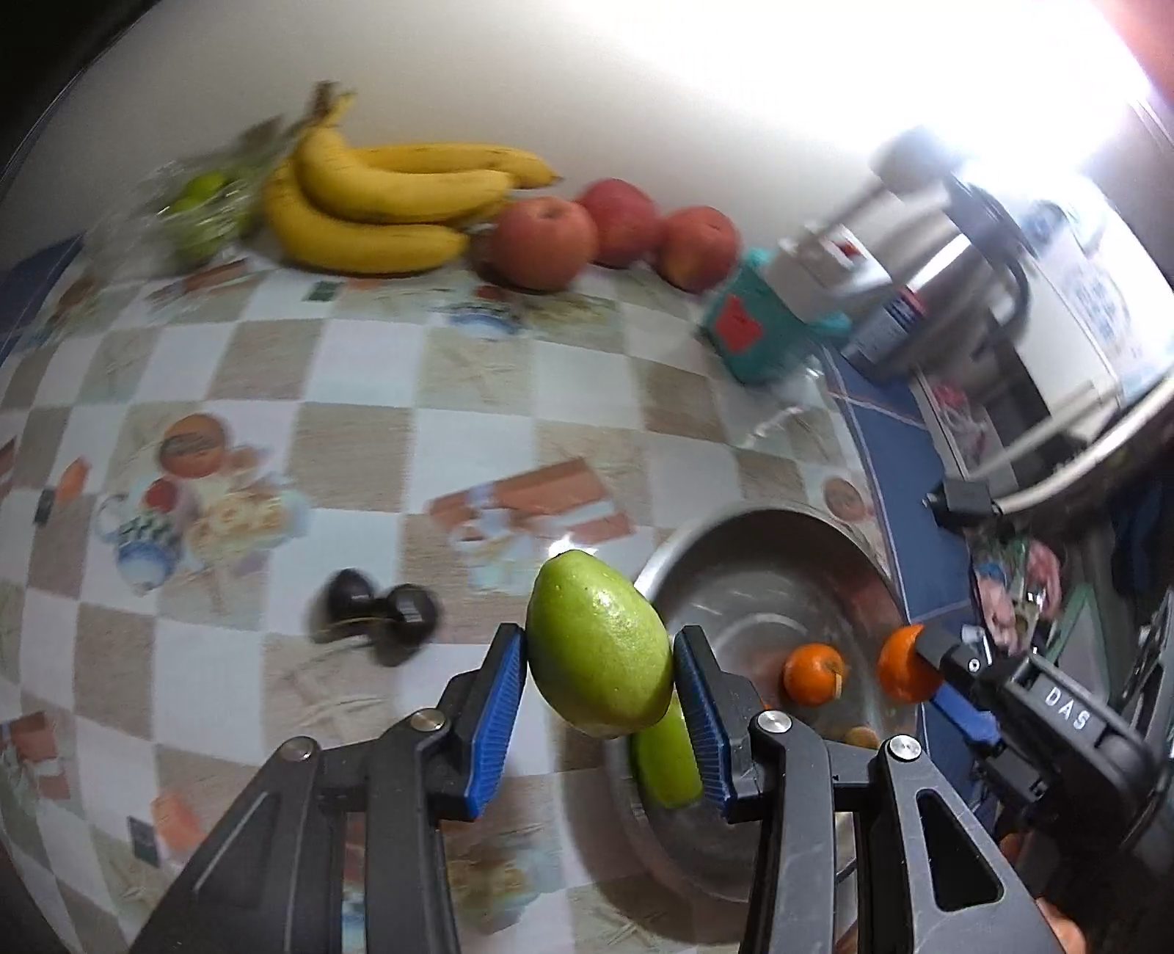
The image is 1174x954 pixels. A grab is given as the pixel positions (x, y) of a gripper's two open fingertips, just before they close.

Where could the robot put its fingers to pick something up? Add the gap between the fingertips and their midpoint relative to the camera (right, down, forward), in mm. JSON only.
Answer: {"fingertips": [[373, 663], [395, 561]], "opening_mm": 47, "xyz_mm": [-91, 41, 177]}

